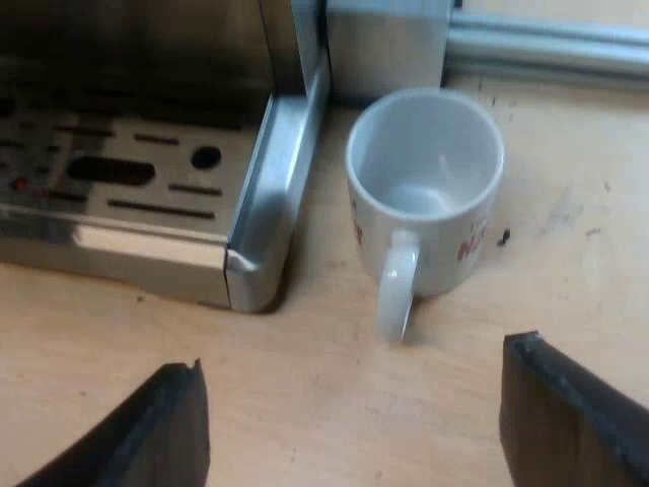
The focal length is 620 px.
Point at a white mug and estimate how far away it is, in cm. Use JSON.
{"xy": [427, 149], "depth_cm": 37.2}
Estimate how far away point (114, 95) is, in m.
0.401
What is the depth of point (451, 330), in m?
0.376
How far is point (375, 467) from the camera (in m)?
0.344
